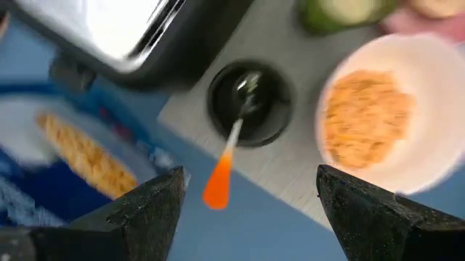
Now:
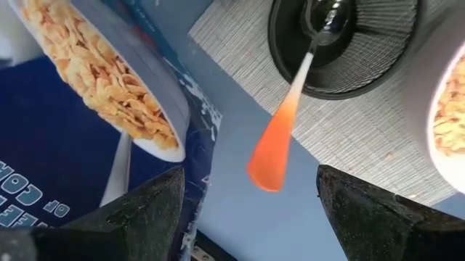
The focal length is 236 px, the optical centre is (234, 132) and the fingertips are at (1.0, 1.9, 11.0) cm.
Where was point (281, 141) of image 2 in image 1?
[224, 175]
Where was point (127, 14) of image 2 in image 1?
[108, 116]
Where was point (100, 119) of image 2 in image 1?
[97, 193]
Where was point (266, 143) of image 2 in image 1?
[214, 179]
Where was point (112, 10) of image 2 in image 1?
[97, 118]
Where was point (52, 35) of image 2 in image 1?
[64, 145]
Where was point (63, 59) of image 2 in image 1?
[71, 157]
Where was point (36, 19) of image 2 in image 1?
[54, 138]
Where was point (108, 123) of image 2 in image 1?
[102, 194]
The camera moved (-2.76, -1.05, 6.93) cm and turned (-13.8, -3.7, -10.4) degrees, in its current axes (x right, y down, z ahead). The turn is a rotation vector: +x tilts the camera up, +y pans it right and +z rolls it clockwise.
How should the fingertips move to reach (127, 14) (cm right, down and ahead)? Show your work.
In image 1: (108, 116)
Lens distortion: small
With the camera's turn undone = (108, 116) rotated by (13.8, 3.7, 10.4) degrees = (131, 36)
Parallax in y = 36 - 14 = 22 px
Pixels from centre = 36 - 132 = -96 px
Depth = (focal length * move down - pixels from centre * move ahead) / parallax = (236 * (-1.05) - (-96) * 6.93) / 22 = (-247.8 - (-665.28)) / 22 = 417.48 / 22 = 19.0 cm
Right of the camera: about -8.7 cm
Down from the camera: about -9.7 cm
From the fingertips = (right, down, depth) - fingertips = (-8.7, -9.7, 19.0) - (1.0, 1.9, 11.0) = (-9.7, -11.6, 8.0) cm
Between the fingers? no
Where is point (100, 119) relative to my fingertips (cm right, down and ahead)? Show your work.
In image 1: (97, 193)
Lens distortion: small, but the parallax is too slight for a reliable depth
Depth: about 11.7 cm
Right of the camera = (x - centre x) * depth / focal length = (100 - 234) * 11.7 / 236 = -6.6 cm
Down from the camera = (y - centre y) * depth / focal length = (119 - 132) * 11.7 / 236 = -0.6 cm
From the fingertips = (right, down, depth) - fingertips = (-6.6, -0.6, 11.7) - (1.0, 1.9, 11.0) = (-7.6, -2.5, 0.7) cm
Between the fingers? no
